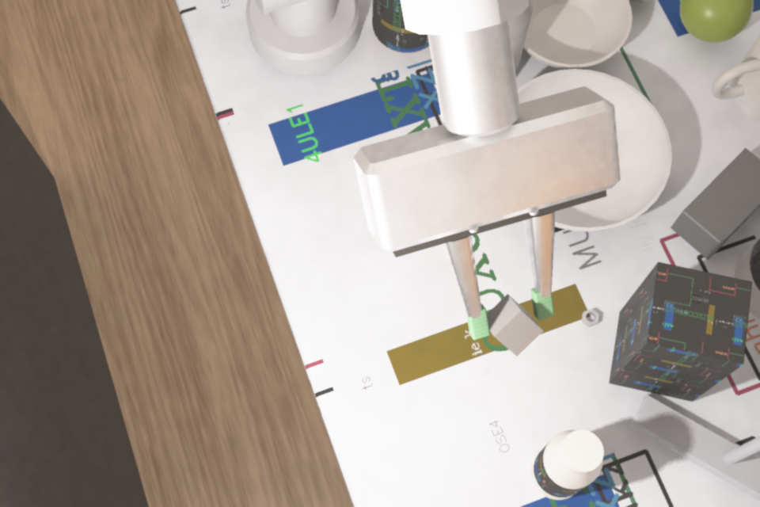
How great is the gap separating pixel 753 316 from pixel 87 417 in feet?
2.52

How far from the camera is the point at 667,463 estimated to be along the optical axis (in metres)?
0.85

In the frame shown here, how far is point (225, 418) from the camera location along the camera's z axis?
58.93 inches

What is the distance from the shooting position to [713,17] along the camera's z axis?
3.079 feet

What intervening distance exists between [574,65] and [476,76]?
1.518 ft

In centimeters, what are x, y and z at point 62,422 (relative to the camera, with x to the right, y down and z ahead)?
(-33.6, 17.8, 108.9)

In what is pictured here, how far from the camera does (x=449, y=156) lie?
51.7cm

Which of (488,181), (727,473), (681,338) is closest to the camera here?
(488,181)

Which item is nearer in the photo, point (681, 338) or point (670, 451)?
point (681, 338)

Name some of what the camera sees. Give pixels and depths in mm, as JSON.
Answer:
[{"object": "box", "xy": [681, 332], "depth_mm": 752}, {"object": "bowl", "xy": [577, 31], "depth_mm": 985}]

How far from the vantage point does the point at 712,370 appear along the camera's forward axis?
2.541ft

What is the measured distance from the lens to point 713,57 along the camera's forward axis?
0.98 metres

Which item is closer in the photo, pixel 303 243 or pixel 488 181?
pixel 488 181

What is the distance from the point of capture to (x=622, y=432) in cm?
85.5

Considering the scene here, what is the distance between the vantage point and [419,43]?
96.1 cm

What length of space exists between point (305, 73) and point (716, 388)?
0.46 meters

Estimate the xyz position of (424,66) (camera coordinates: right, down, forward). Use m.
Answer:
(0.042, -0.177, 0.974)

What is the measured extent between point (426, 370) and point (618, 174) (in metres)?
0.36
